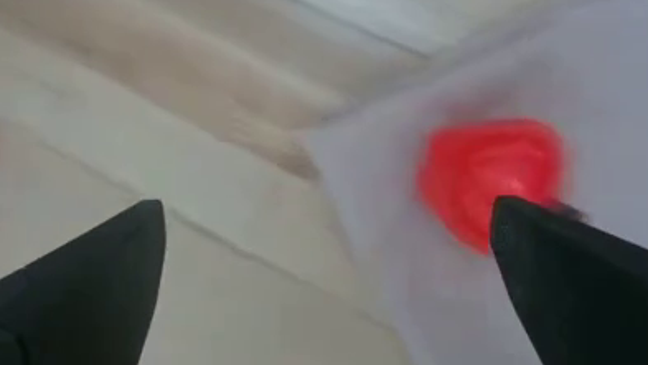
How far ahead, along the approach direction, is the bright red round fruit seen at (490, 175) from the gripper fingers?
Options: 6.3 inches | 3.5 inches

3.5 inches

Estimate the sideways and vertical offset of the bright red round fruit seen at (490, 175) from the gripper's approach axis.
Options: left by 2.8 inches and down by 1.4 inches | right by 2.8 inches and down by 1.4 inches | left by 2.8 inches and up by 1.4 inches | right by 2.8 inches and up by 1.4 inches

right by 2.8 inches and down by 1.4 inches

